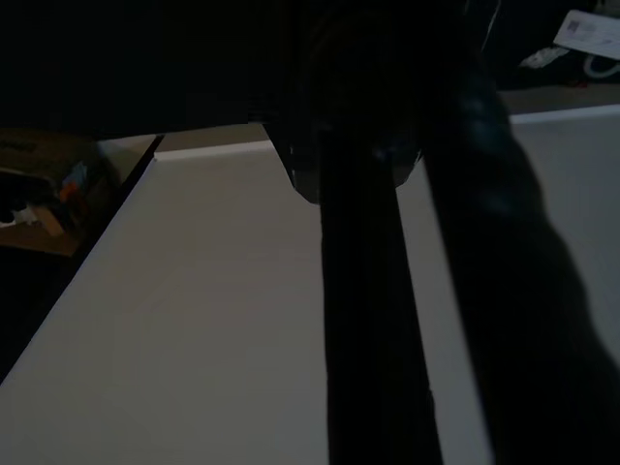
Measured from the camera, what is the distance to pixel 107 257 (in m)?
0.610

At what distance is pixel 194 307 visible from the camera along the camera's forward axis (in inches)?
19.75

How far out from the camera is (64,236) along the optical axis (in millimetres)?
938

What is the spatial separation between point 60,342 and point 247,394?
285 mm

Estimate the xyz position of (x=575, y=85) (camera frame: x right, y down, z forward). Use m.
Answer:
(0.442, -0.257, 0.642)

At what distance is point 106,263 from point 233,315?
26.1cm

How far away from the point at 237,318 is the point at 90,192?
626mm

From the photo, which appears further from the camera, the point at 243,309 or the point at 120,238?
the point at 120,238

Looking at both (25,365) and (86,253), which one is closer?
(25,365)

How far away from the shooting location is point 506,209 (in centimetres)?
4.9

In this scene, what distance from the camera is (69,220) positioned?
2.960 feet

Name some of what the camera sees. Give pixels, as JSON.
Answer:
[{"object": "dark pole", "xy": [373, 328]}]

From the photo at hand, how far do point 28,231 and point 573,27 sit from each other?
119.8 cm

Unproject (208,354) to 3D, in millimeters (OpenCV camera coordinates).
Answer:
(-121, 135, 452)

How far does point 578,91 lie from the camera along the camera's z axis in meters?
0.637

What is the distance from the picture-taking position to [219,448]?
0.378m

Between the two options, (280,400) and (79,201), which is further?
(79,201)

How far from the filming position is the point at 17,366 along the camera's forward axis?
0.492 meters
